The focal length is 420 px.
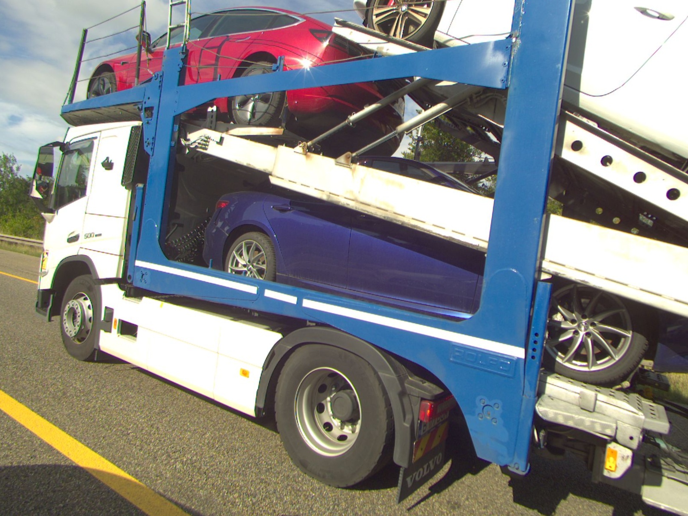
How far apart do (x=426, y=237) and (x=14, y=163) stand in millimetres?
71498

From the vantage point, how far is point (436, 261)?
9.54 ft

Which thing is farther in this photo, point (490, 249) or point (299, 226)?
point (299, 226)

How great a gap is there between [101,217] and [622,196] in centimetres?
533

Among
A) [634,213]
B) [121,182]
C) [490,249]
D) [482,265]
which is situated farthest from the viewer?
[121,182]

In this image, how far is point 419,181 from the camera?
2801mm

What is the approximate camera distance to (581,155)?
2.21m

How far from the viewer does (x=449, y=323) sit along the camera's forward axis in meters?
2.80

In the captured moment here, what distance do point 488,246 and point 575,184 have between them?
58 cm

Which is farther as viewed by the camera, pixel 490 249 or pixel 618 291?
pixel 490 249

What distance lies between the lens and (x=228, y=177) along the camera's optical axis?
5.55 metres

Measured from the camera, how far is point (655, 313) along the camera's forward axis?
2.14 meters

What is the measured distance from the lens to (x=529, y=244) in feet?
7.41

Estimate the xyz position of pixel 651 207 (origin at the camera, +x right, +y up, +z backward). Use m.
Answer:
(2.37, 0.38, -3.13)

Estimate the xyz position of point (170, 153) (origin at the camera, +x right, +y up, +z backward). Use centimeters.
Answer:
(-166, 97, -423)

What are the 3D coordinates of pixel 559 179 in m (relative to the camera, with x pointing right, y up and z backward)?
(1.14, 0.40, -2.18)

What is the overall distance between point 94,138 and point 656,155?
5.68 metres

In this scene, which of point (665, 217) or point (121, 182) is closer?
point (665, 217)

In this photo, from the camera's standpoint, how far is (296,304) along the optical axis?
3.22 m

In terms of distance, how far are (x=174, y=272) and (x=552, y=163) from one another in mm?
3497

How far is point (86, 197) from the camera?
5.71 metres

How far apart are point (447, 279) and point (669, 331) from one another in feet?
4.16

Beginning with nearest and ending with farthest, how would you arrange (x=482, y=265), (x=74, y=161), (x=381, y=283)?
(x=482, y=265) → (x=381, y=283) → (x=74, y=161)
